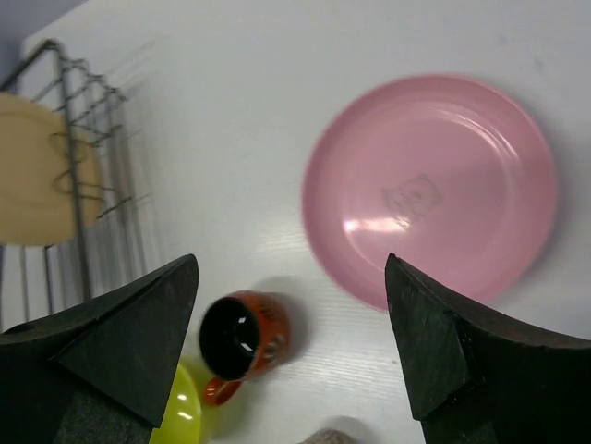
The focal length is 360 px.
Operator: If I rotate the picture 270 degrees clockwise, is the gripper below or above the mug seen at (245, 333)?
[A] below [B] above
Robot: [B]
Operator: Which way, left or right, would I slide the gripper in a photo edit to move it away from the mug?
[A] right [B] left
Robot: [A]
